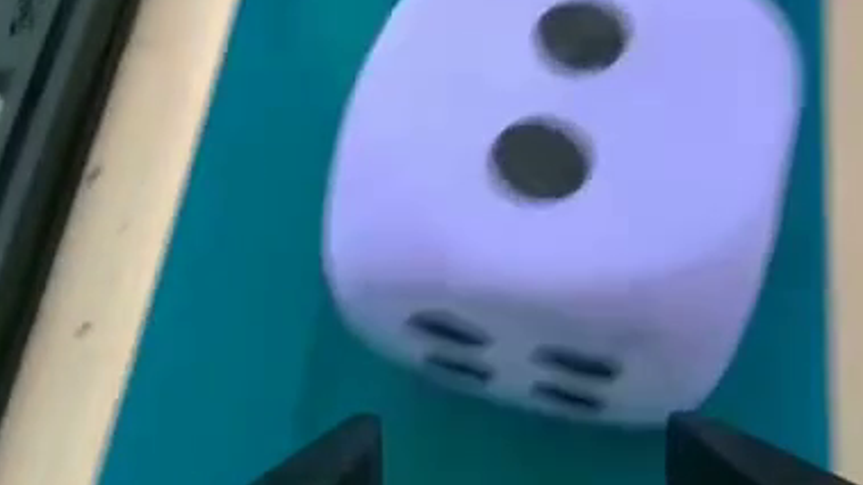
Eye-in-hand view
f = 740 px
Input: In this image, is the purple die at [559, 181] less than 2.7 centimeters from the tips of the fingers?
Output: Nope.
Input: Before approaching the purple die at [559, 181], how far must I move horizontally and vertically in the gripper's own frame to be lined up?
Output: Right 0.7 centimeters, up 3.3 centimeters.
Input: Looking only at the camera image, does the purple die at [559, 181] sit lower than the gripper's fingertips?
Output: Nope.
